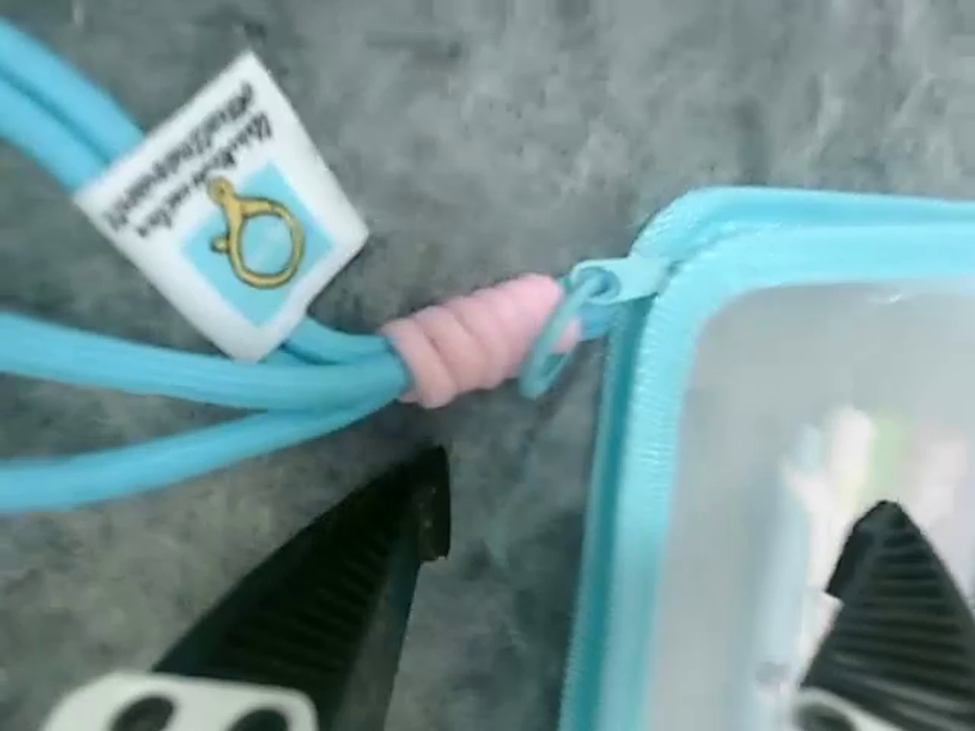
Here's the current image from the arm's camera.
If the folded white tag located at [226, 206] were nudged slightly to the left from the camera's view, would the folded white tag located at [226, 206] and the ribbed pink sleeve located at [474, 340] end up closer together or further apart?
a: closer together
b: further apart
b: further apart

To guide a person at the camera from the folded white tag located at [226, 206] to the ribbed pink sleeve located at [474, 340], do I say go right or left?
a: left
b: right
b: right

